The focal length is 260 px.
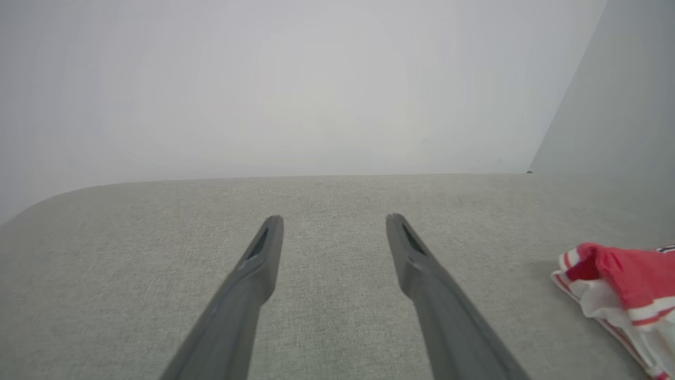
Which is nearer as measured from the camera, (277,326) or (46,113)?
(277,326)

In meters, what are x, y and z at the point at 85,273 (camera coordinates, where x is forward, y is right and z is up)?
(0.221, -0.223, -0.082)

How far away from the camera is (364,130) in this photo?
0.577m

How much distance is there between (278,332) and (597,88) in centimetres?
82.7

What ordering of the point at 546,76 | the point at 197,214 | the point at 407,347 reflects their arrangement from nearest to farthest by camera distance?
the point at 407,347 → the point at 197,214 → the point at 546,76

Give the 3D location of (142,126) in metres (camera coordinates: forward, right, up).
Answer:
(0.477, -0.363, 0.102)

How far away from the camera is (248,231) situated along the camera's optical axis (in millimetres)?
275

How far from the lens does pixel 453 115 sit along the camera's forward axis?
0.604m

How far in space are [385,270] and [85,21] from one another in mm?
554

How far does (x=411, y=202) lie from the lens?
0.336 metres

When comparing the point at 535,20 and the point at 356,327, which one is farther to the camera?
the point at 535,20

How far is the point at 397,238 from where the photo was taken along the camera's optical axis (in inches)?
3.58

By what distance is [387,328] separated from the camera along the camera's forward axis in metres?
0.187

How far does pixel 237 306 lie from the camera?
0.217ft

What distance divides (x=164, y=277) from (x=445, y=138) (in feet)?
2.009

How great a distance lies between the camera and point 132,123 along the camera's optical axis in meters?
0.471

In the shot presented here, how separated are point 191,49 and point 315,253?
1.341 feet

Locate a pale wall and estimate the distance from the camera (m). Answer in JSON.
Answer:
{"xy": [317, 78], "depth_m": 0.501}
